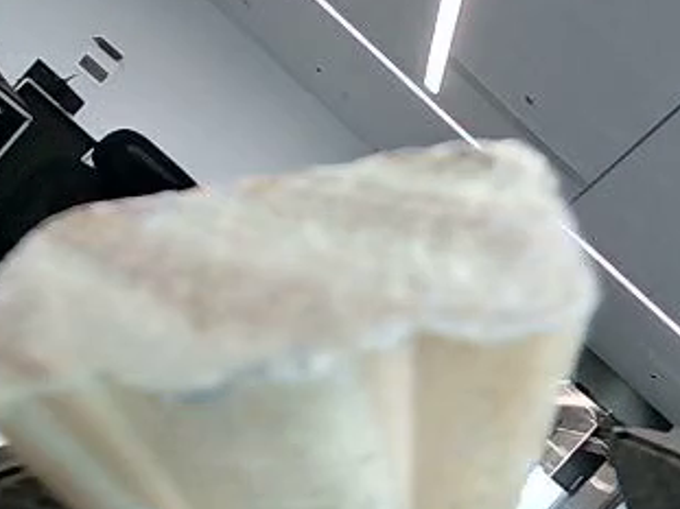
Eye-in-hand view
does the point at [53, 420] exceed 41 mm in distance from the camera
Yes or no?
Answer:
Yes
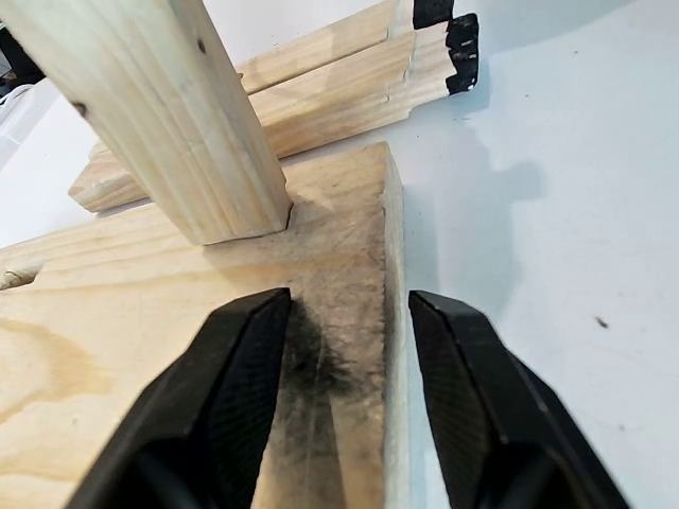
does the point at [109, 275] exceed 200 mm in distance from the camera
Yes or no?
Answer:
No
